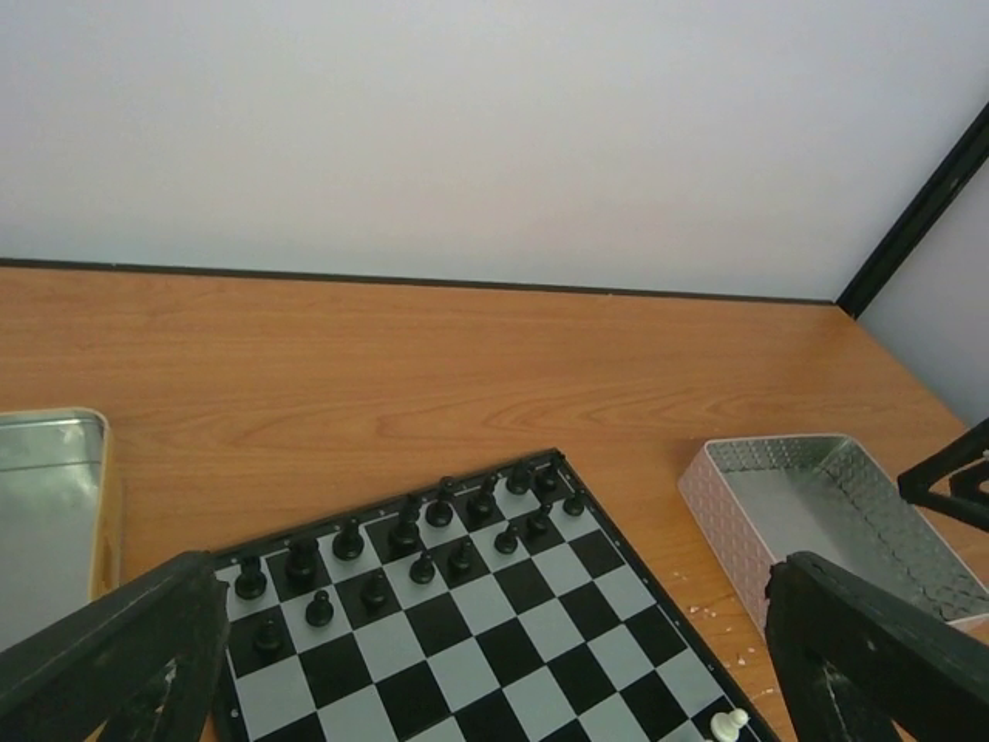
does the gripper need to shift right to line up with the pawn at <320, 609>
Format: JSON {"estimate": false}
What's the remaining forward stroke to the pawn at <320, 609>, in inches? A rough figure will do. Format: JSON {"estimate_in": 7}
